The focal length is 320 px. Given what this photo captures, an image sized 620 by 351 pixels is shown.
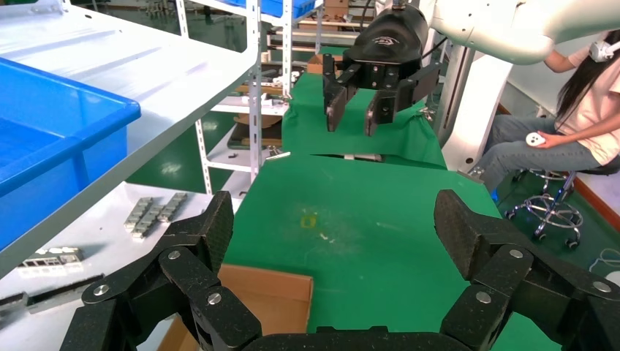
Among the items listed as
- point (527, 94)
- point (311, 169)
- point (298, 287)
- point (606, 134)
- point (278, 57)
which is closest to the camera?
point (298, 287)

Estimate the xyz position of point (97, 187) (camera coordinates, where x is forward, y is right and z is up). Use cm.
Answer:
(31.5, -21.3, -0.8)

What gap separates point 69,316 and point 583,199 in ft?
10.038

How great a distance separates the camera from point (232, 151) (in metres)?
1.903

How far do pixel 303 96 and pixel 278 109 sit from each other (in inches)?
6.69

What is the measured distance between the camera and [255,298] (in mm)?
532

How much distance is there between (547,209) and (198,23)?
15.125 ft

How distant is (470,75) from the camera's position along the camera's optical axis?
1.734 m

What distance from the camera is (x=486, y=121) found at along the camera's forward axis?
5.981ft

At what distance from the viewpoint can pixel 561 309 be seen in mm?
95

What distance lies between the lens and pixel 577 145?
157.4 cm

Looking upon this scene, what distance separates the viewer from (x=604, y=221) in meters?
2.162

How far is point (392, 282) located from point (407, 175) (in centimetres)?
37.9

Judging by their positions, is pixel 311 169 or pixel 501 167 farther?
pixel 501 167

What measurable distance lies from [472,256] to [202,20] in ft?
17.135

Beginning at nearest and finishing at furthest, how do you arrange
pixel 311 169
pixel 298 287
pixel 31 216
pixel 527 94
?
1. pixel 31 216
2. pixel 298 287
3. pixel 311 169
4. pixel 527 94

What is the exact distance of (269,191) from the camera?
31.15 inches

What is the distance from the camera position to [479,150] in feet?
6.358

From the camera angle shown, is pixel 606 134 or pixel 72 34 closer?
pixel 72 34

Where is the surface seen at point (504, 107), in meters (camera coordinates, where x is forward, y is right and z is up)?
(3.516, 2.160, 0.805)

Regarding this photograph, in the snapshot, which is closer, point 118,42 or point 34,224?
point 34,224

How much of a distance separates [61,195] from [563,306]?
34.5 centimetres

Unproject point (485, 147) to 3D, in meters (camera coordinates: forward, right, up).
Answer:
(2.039, 1.128, 0.207)
